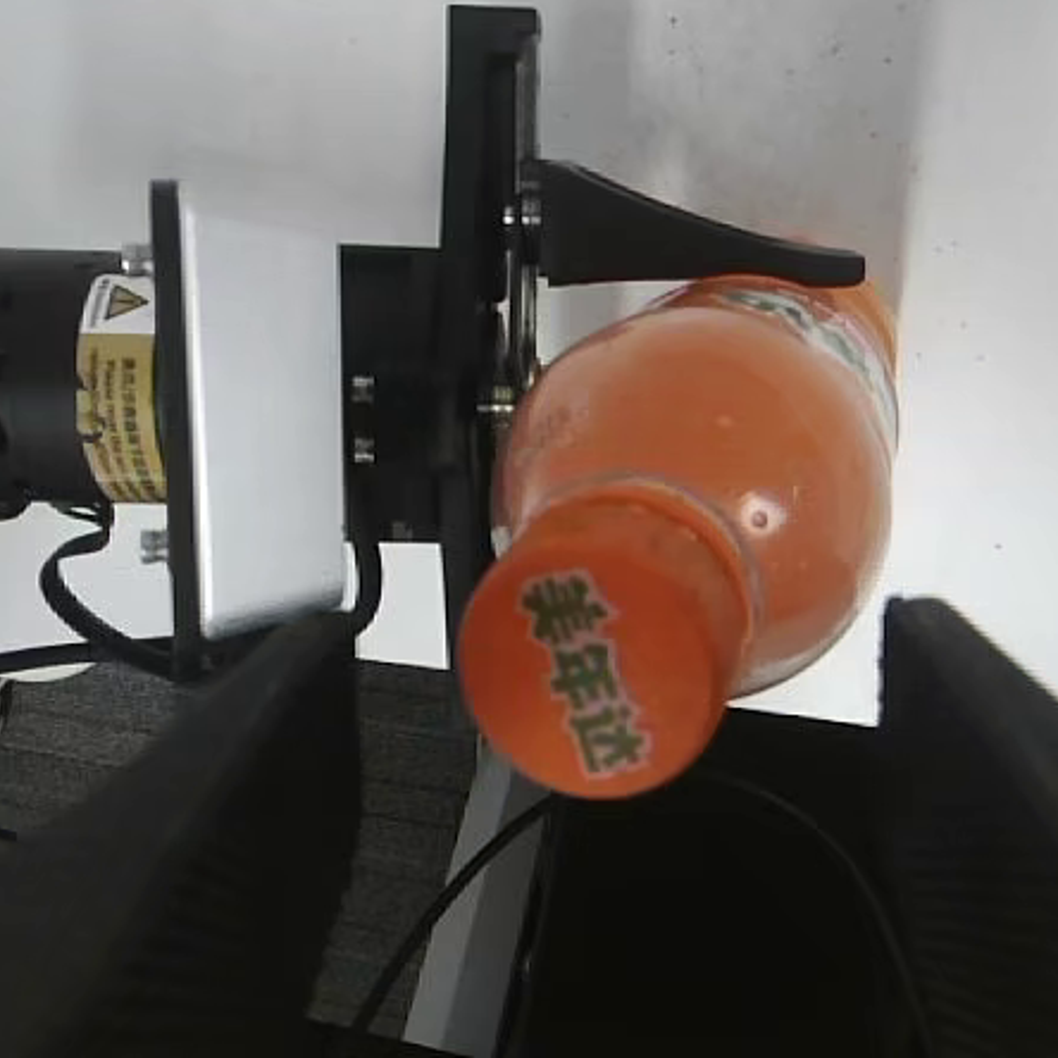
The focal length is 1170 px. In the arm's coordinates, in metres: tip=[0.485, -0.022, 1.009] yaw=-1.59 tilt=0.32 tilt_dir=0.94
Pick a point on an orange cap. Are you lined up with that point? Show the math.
Orange cap: pixel (604, 639)
Where the gripper would land: (628, 675)
Error right in the image ≈ -0.003 m
Error up in the image ≈ 0.004 m
Image right, in the arm's axes = (cos(yaw), sin(yaw)) = (cos(-1.59), sin(-1.59)) = (-0.019, -1.000)
Image up, in the arm's axes = (-sin(yaw), cos(yaw)) = (1.000, -0.019)
Move = error right × image right + error up × image up = -0.003 × (-0.019, -1.000) + 0.004 × (1.000, -0.019) = (0.004, 0.003) m
New position = tip + move = (0.485, -0.022) + (0.004, 0.003) = (0.489, -0.019) m
Distance to move = √(0.004² + 0.003²) = 0.005 m
Lined up (within 0.02 m)? 0.005 < 0.02, so yes
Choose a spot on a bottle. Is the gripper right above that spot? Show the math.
Bottle: pixel (692, 475)
Where the gripper would land: (628, 675)
Error right in the image ≈ 0.001 m
Error up in the image ≈ 0.014 m
Image right, in the arm's axes = (cos(yaw), sin(yaw)) = (cos(-1.59), sin(-1.59)) = (-0.019, -1.000)
Image up, in the arm's axes = (-sin(yaw), cos(yaw)) = (1.000, -0.019)
Move = error right × image right + error up × image up = 0.001 × (-0.019, -1.000) + 0.014 × (1.000, -0.019) = (0.014, -0.001) m
New position = tip + move = (0.485, -0.022) + (0.014, -0.001) = (0.499, -0.023) m
Distance to move = √(0.014² + (-0.001)²) = 0.014 m
Lined up (within 0.02 m)? 0.014 < 0.02, so yes
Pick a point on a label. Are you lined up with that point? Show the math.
Label: pixel (115, 344)
Where the gripper would land: (628, 675)
Error right in the image ≈ -0.136 m
Error up in the image ≈ 0.014 m
Image right, in the arm's axes = (cos(yaw), sin(yaw)) = (cos(-1.59), sin(-1.59)) = (-0.019, -1.000)
Image up, in the arm's axes = (-sin(yaw), cos(yaw)) = (1.000, -0.019)
Move = error right × image right + error up × image up = -0.136 × (-0.019, -1.000) + 0.014 × (1.000, -0.019) = (0.017, 0.136) m
New position = tip + move = (0.485, -0.022) + (0.017, 0.136) = (0.502, 0.114) m
Distance to move = √(0.017² + 0.136²) = 0.137 m
Lined up (within 0.02 m)? 0.137 ≥ 0.02, so no
